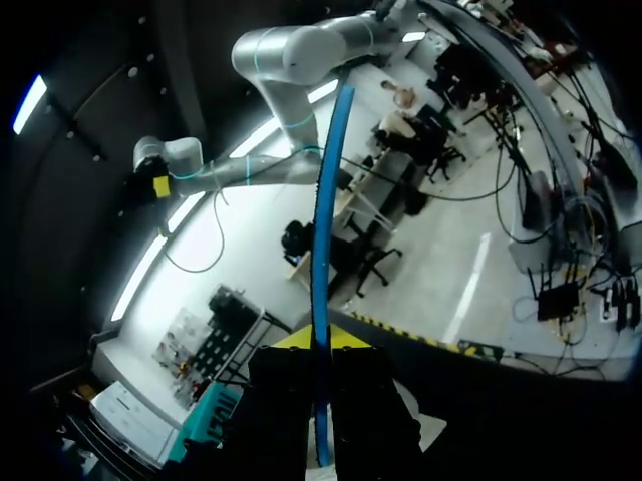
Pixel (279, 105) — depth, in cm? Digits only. 42.2
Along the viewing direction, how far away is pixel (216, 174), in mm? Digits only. 564
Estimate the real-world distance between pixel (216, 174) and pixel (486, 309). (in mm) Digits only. 1330
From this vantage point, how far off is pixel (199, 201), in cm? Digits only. 294.0
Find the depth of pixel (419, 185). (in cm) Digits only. 301.0
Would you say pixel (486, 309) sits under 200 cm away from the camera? yes
